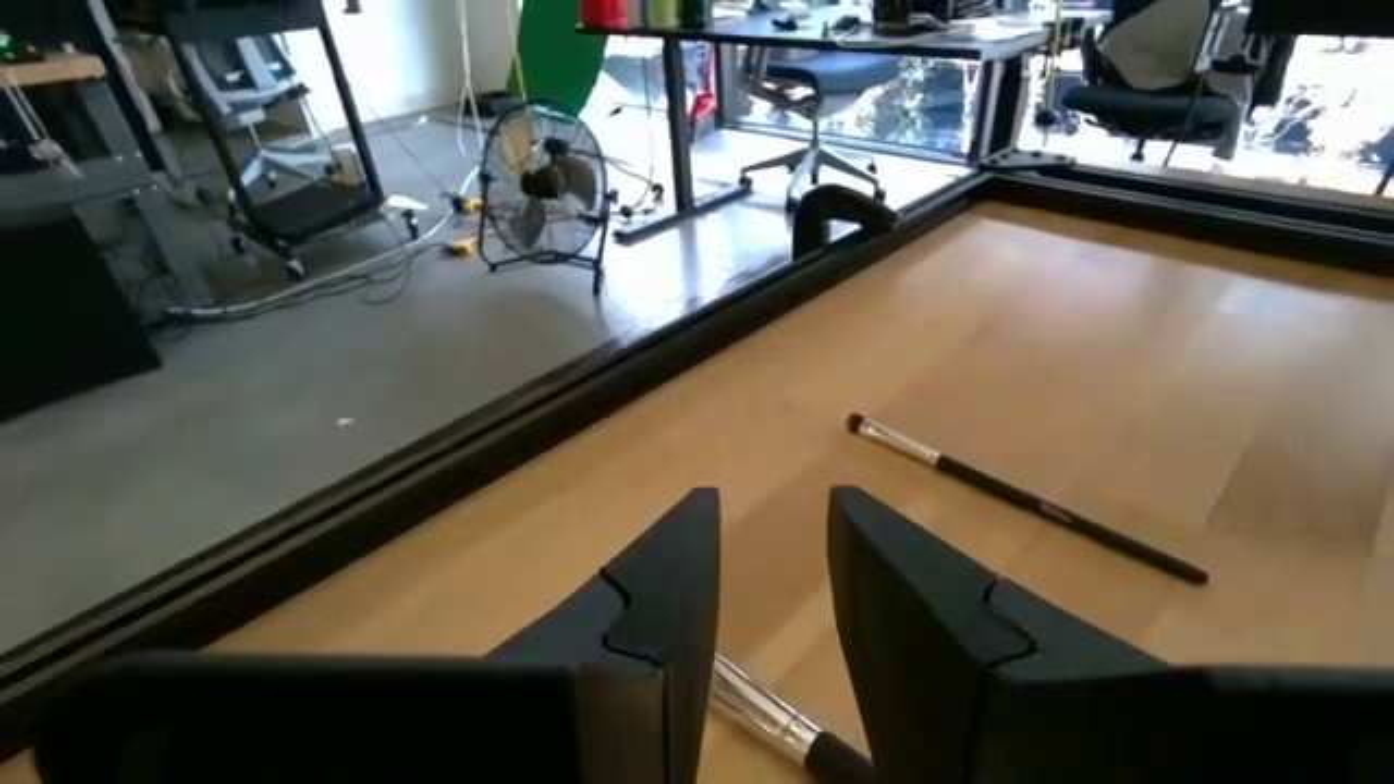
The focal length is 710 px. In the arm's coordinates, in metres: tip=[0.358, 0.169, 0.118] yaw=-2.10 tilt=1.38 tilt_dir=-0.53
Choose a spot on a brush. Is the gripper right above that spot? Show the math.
Brush: pixel (767, 715)
Spot straight below the gripper: below the picture
Gap right in the picture ≈ 0.007 m
Gap up in the picture ≈ 0.051 m
Picture right, in the arm's axes = (cos(yaw), sin(yaw)) = (cos(-2.10), sin(-2.10)) = (-0.505, -0.863)
Picture up, in the arm's axes = (-sin(yaw), cos(yaw)) = (0.863, -0.505)
Move = gap right * picture right + gap up * picture up = 0.007 * (-0.505, -0.863) + 0.051 * (0.863, -0.505) = (0.040, -0.032) m
Target = tip + move = (0.358, 0.169) + (0.040, -0.032) = (0.398, 0.137) m
Length of the move = sqrt(0.040^2 + (-0.032)^2) = 0.051 m
Lined up (within 0.02 m)? 0.051 >= 0.02, so no
